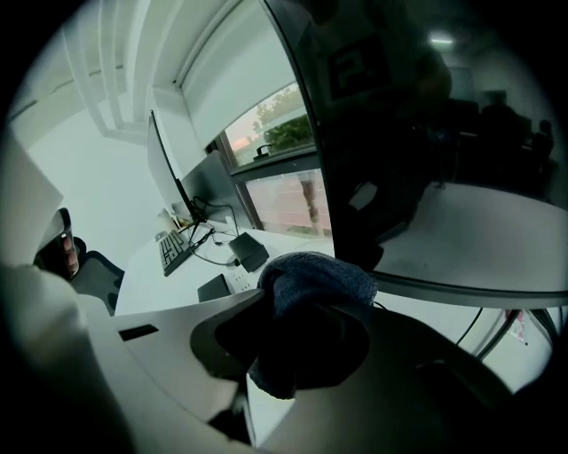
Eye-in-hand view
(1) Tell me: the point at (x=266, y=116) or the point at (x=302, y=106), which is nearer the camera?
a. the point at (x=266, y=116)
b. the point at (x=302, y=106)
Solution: b. the point at (x=302, y=106)
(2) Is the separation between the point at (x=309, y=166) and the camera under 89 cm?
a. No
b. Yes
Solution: b. Yes
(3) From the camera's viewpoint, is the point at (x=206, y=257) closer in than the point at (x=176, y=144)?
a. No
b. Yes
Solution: b. Yes
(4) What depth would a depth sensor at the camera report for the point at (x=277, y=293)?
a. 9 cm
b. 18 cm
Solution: a. 9 cm
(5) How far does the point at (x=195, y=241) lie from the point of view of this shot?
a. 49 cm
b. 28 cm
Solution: a. 49 cm
